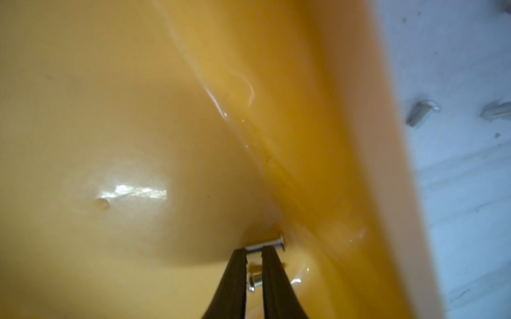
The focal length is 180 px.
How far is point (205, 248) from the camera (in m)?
0.095
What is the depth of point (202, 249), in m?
0.095
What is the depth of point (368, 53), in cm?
8.1
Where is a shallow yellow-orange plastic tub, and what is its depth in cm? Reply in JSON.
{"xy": [199, 125], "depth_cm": 7.7}
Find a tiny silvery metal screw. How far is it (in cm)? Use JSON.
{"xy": [426, 105], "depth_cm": 9.3}
